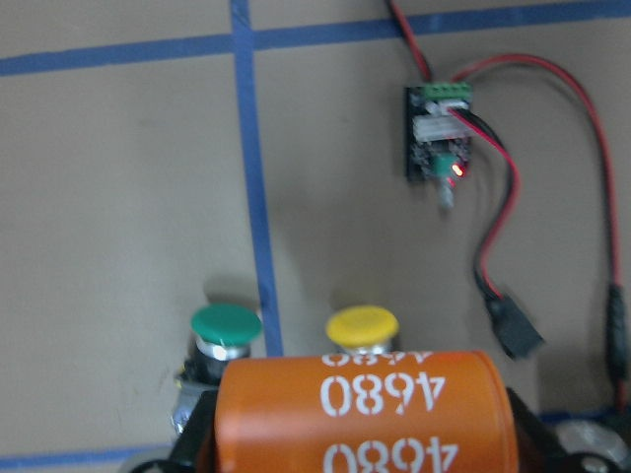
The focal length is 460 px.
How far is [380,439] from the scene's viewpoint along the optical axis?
104 mm

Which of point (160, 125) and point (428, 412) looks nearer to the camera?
point (428, 412)

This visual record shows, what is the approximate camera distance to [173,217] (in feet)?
0.850

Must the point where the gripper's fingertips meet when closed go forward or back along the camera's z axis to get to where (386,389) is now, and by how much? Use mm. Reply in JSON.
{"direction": "back", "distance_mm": 49}

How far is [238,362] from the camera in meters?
0.125

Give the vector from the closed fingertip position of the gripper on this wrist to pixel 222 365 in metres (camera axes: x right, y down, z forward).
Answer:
(-0.063, 0.010, 0.083)

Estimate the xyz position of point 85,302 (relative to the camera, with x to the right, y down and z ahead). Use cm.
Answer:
(-13.7, 3.7, 26.8)

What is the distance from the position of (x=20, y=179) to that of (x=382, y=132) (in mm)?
203

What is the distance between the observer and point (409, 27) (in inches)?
9.43

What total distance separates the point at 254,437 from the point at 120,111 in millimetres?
204

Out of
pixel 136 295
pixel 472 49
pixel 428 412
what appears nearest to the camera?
pixel 428 412

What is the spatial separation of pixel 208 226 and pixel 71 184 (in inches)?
3.11

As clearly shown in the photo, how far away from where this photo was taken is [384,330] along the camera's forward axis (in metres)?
0.241

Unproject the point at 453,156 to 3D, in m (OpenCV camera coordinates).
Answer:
(0.071, -0.043, 0.240)

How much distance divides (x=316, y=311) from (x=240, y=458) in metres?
0.168

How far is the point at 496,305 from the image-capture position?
0.855ft

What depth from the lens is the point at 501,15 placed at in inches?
9.38

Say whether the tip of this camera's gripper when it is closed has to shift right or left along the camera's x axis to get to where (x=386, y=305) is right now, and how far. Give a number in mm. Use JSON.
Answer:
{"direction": "right", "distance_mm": 28}

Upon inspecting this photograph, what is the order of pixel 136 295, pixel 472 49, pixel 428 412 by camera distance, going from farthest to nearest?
pixel 136 295 → pixel 472 49 → pixel 428 412

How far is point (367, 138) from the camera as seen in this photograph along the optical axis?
0.824ft

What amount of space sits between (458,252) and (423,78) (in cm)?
9.9

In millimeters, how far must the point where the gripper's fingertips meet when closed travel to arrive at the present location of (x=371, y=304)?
113

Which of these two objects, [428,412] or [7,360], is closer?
[428,412]

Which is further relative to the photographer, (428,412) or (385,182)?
(385,182)

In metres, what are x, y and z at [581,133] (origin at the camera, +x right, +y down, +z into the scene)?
(0.144, -0.058, 0.251)

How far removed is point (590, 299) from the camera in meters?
0.270

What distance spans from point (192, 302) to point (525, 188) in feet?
0.662
